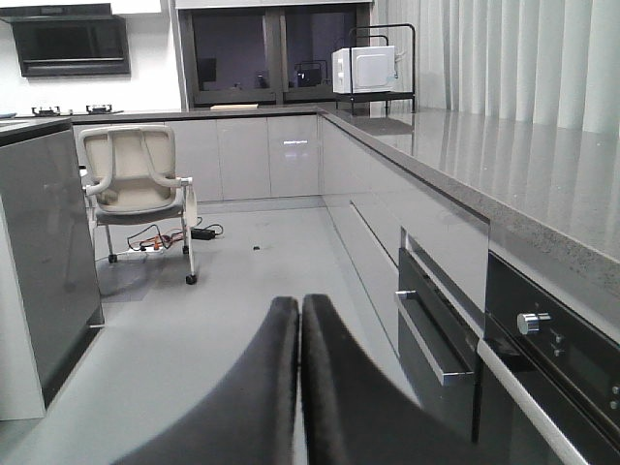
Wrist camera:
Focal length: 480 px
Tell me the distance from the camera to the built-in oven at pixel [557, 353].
0.7 m
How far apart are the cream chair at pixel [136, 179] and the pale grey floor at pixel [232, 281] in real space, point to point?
0.7 m
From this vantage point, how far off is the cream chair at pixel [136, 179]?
2.5 m
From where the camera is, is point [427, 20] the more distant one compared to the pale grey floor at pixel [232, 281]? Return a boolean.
true
